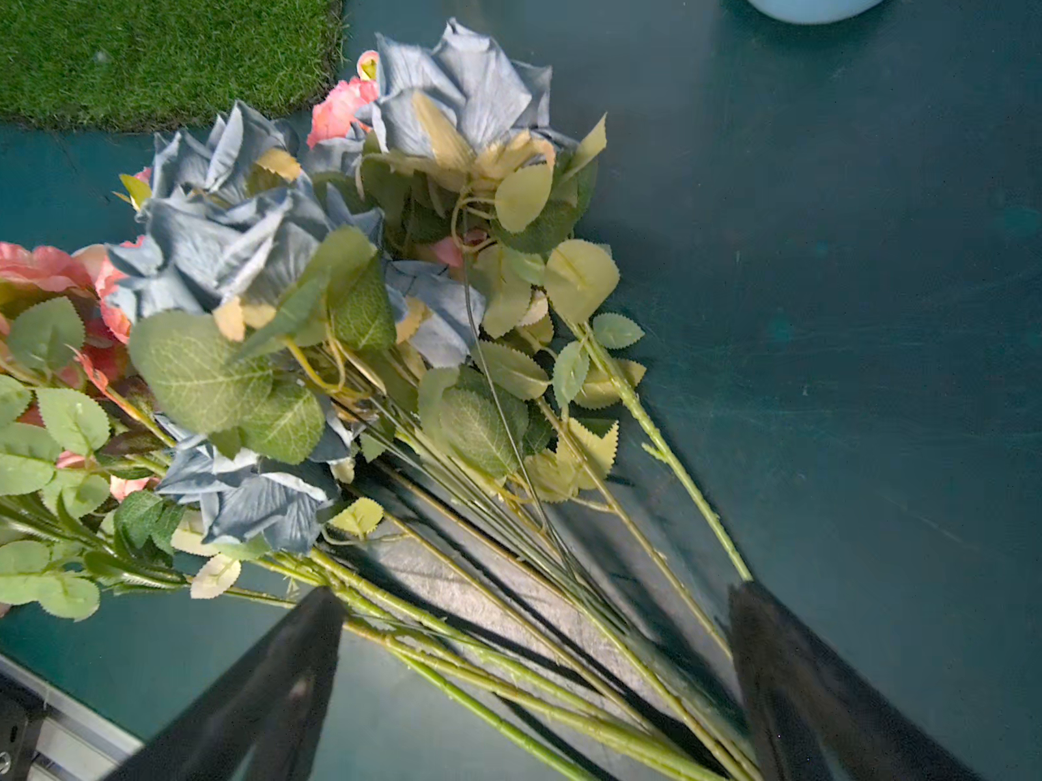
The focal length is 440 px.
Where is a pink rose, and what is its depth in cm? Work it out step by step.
Position in the image: (353, 93)
Edges: (309, 145), (364, 80)
Size in pixels = sqrt((364 - 309)**2 + (145 - 80)**2) = 85 px
Actual size ~ 4.6 cm
Depth = focal length * actual size / size in pixels = 440 * 4.6 / 85 = 23.8 cm
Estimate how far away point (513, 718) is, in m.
0.239
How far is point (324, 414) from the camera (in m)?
0.189
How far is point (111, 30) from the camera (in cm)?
39.2
